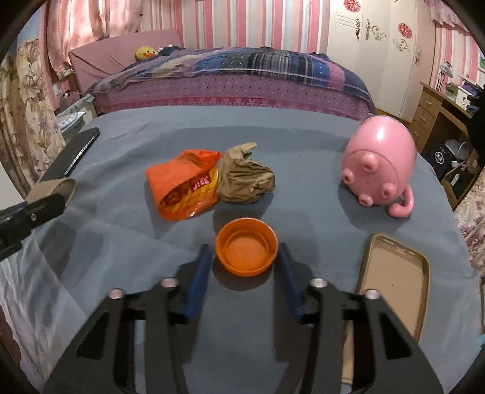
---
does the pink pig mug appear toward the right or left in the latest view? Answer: right
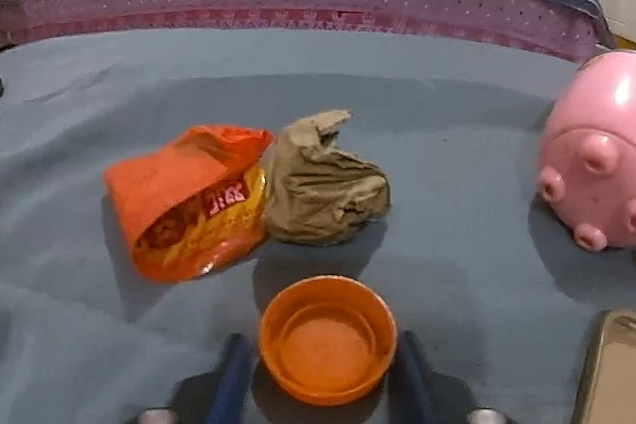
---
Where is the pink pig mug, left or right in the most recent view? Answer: right
